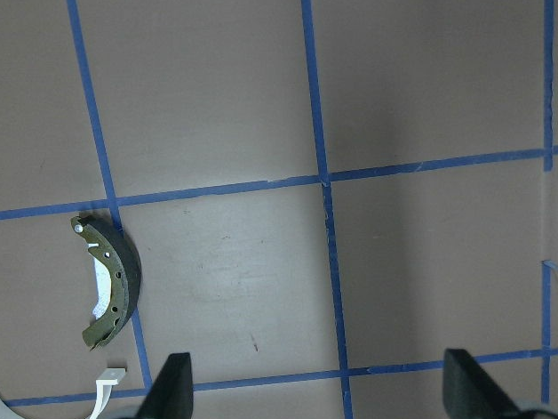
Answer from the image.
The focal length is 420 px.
Prompt: Check the photo: how much farther is pixel <402, 390> than pixel <349, 11>?
Response: 116 mm.

Prompt: Check the photo: how much farther is pixel <374, 267> than pixel <475, 408>?
Response: 359 mm.

Prompt: How far does the camera sit from pixel <370, 253>?
Response: The camera is 472 mm from pixel <370, 253>.

Prompt: From where this photo was taken, how far away is pixel <2, 85>?
Response: That's 434 mm.

Prompt: depth from camera for pixel <2, 207>
Response: Approximately 470 mm.

Prompt: How far is pixel <475, 408> away from pixel <2, 85>?
Response: roughly 502 mm

